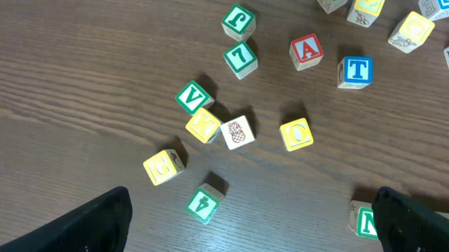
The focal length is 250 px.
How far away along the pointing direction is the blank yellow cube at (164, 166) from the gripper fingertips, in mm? 155 mm.
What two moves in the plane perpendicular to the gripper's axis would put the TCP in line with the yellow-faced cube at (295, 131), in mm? 50 mm right, 66 mm down.
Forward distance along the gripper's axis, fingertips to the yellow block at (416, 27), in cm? 22 cm.
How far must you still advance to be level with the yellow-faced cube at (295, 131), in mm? 168 mm.
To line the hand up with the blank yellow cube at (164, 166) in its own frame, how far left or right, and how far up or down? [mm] 95 mm left, 105 mm down.
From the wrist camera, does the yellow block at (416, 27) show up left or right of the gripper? Right.
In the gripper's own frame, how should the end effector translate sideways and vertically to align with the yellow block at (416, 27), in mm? 187 mm right, 36 mm up.
